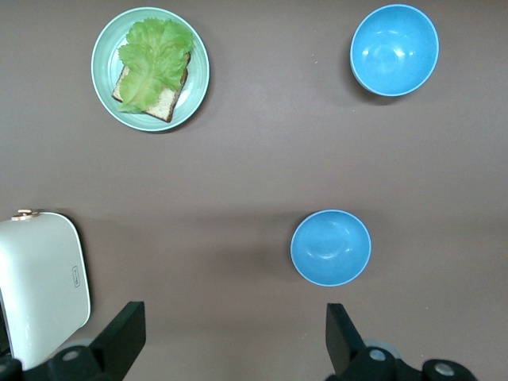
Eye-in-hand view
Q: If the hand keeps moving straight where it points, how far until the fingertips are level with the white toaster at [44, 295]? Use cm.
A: That'd be 29.4 centimeters.
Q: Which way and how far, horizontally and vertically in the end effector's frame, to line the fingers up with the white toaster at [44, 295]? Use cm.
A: Go 31.5 centimeters to the left and 12.0 centimeters down.
